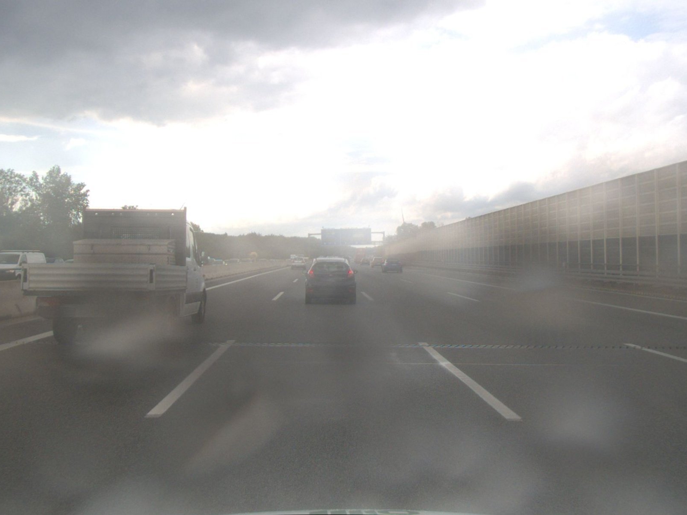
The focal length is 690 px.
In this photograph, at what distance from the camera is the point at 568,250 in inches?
1775

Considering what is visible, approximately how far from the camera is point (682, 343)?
41.6 ft

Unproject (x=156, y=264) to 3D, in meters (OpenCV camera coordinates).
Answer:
(-3.17, 0.12, 11.73)

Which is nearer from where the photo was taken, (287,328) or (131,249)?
(131,249)

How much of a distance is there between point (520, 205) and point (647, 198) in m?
21.9

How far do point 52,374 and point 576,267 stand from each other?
3631cm

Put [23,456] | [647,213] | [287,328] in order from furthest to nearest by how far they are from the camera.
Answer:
[647,213], [287,328], [23,456]

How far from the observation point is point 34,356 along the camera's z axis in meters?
10.5

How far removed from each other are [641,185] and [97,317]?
31695 mm

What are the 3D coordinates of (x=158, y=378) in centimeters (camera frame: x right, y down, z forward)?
(-232, 145, 865)

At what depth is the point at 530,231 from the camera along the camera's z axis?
53.2 m

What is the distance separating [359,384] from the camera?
837 centimetres

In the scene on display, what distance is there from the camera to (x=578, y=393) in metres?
7.89

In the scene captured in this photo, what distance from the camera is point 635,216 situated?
35.6m

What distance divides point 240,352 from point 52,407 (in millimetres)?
4218

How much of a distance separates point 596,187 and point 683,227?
9.97 meters

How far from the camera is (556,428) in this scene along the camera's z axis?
6.32m

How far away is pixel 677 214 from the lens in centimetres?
3137

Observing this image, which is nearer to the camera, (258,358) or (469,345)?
(258,358)

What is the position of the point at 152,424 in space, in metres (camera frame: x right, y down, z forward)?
(-1.78, 1.48, 6.41)

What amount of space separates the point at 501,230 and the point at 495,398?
56.3 meters

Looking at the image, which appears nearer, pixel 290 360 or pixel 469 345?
pixel 290 360

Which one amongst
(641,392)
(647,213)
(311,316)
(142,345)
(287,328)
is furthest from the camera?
(647,213)
